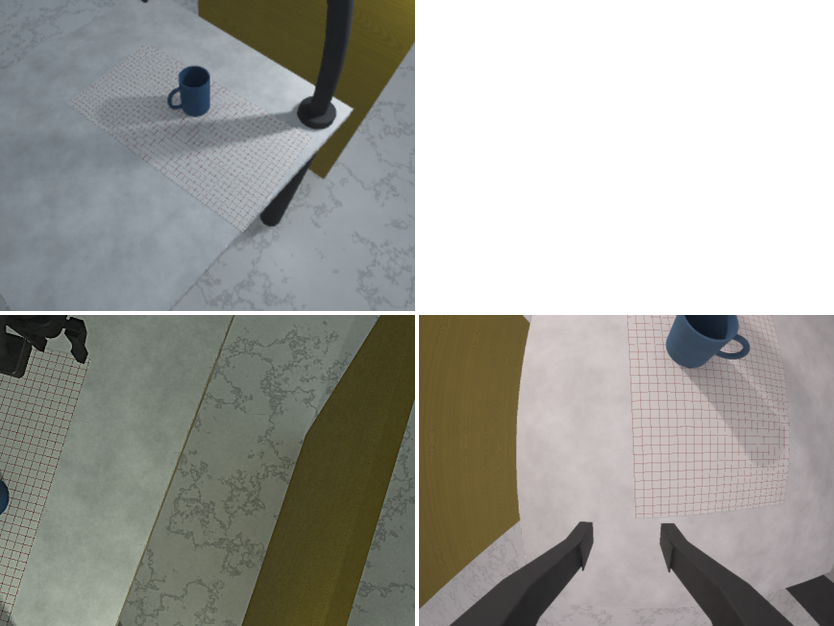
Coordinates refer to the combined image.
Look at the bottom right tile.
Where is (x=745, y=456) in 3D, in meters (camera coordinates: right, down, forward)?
(0.193, -0.023, 0.296)

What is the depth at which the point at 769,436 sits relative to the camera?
291 mm

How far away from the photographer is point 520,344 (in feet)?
1.895

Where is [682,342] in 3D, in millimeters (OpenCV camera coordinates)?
(69, -157, 211)

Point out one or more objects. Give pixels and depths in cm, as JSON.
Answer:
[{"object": "mug", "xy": [700, 347], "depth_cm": 20.0}]

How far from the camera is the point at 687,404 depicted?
0.284 metres

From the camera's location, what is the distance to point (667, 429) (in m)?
0.291

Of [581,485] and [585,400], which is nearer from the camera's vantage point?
[585,400]

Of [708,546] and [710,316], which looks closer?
[710,316]

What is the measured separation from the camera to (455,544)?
14.21 inches

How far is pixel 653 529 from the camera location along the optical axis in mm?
316

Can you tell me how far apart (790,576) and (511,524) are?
34.78 inches

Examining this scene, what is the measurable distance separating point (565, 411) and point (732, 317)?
26.2 centimetres

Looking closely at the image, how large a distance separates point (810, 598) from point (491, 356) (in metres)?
2.248

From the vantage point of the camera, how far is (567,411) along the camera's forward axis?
0.287m

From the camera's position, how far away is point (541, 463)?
0.300 m

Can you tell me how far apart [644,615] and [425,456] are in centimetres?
145.6
